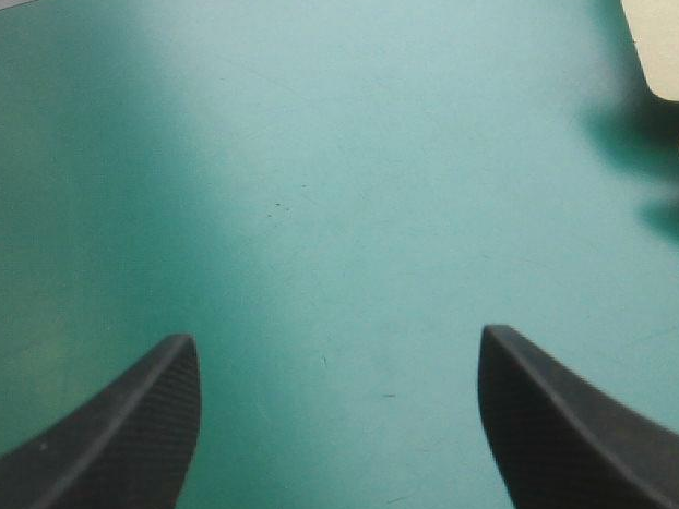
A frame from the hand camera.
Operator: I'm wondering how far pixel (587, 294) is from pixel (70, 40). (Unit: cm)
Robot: 59.5 cm
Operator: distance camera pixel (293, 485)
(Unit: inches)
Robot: Depth: 13.7 in.
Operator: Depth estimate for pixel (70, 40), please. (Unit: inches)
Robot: Around 23.8 in.
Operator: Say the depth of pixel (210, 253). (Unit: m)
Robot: Approximately 0.444 m.
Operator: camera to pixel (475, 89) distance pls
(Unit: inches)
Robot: It's roughly 21.0 in from the lens.
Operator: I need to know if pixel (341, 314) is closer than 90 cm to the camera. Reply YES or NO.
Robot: YES
